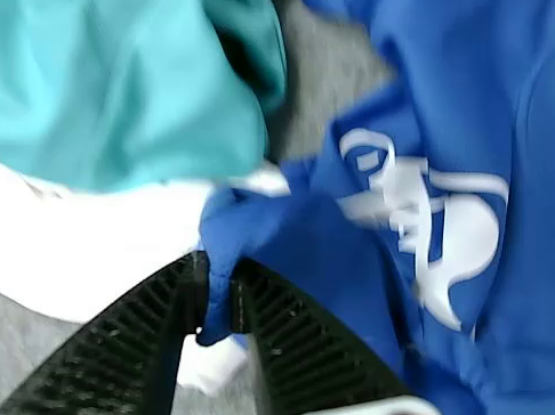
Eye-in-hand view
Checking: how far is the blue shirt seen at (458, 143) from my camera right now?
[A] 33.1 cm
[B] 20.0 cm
[B] 20.0 cm
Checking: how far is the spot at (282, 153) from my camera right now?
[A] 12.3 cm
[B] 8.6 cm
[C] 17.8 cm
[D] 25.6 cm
[D] 25.6 cm
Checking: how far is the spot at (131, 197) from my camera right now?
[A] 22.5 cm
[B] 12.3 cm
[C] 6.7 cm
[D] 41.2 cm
[A] 22.5 cm
